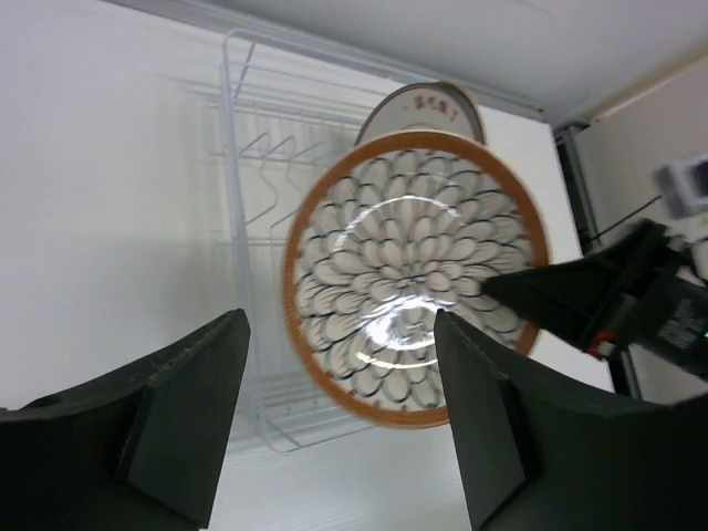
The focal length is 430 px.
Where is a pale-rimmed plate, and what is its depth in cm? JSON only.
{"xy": [426, 105], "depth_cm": 50.4}
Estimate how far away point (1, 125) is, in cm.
40.0
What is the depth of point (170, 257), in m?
0.45
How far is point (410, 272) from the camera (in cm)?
31.4
